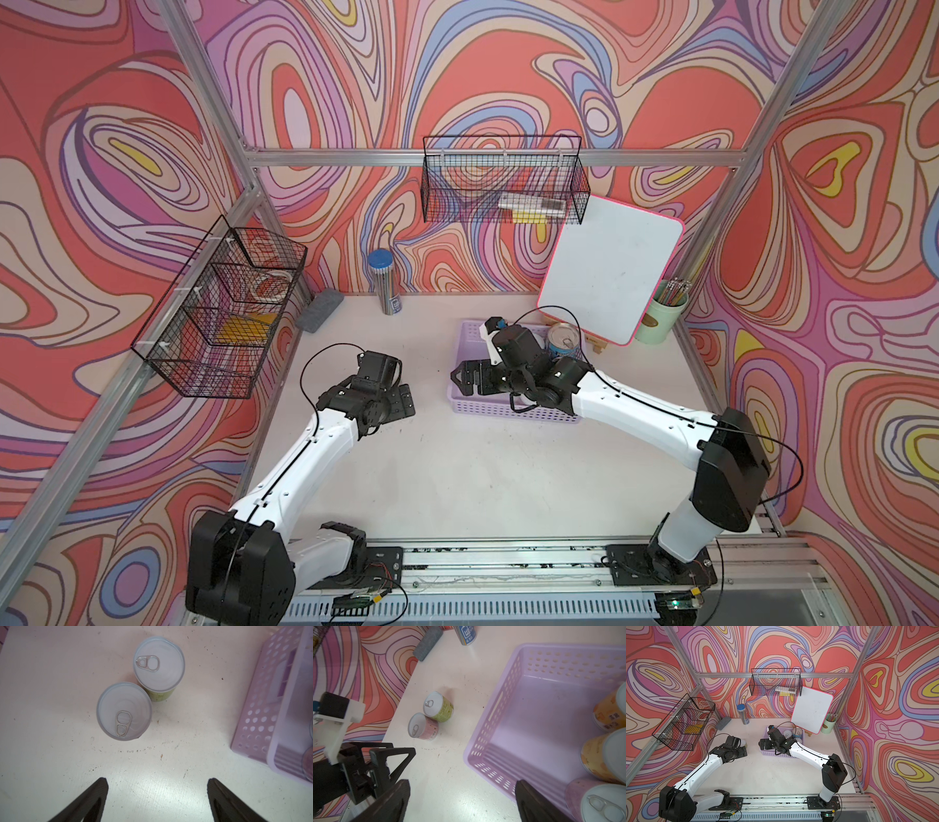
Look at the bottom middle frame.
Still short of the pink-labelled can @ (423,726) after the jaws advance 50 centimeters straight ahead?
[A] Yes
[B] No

B

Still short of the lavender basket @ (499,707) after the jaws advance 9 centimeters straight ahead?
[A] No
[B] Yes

B

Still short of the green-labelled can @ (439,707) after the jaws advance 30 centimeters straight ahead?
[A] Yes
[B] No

B

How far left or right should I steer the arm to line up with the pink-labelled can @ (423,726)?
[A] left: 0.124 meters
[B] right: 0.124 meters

A

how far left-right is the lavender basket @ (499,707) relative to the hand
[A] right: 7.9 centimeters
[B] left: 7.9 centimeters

A

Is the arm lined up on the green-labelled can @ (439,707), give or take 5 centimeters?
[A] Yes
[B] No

B

